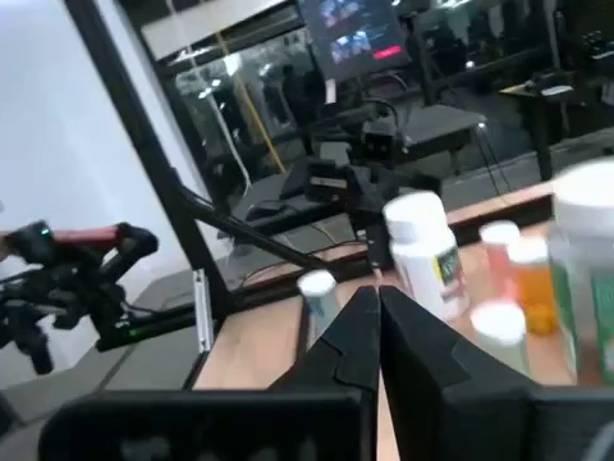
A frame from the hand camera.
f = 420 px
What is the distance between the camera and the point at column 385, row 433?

Roughly 24.7 cm from the viewpoint.

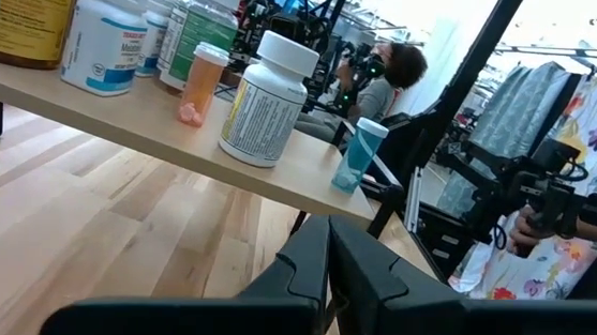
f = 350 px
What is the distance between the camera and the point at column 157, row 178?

Roughly 48.3 cm from the viewpoint.

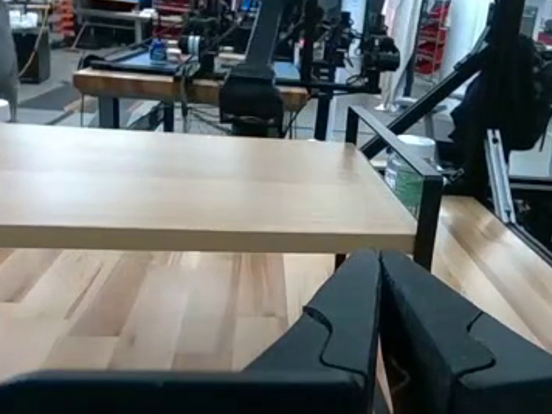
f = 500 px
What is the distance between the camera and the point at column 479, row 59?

Roughly 71.6 cm from the viewpoint.

